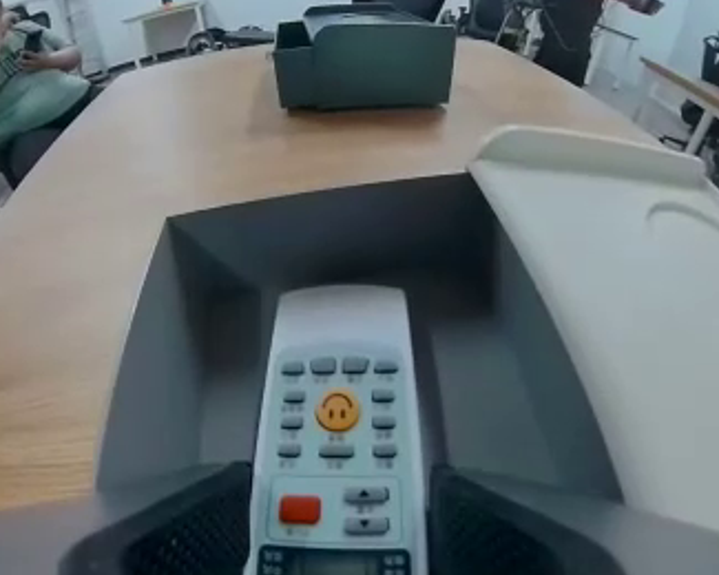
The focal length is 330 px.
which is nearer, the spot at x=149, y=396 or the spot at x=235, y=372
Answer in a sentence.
The nearer to the camera, of the spot at x=149, y=396 and the spot at x=235, y=372, is the spot at x=149, y=396.

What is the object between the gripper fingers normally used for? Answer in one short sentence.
It is used to control an appliance from a distance.

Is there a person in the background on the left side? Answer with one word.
Yes

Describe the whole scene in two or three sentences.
A white remote control is between two dark gripper fingers, above a dark grey open container on a wooden table. A dark green box-like object stands farther back on the table, and a white panel is at the right. In the background there is a room with chairs, other tables and a person sitting at the left.

